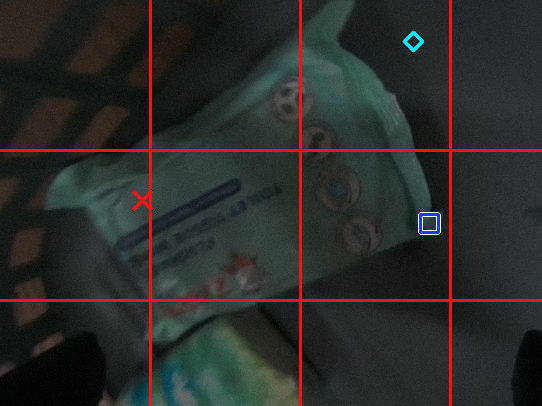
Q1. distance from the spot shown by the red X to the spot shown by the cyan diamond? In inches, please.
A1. 4.0 inches

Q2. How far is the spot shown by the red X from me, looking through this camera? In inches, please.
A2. 5.5 inches

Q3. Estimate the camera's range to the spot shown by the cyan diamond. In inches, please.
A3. 5.2 inches

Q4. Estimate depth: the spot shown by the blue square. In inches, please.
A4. 4.9 inches

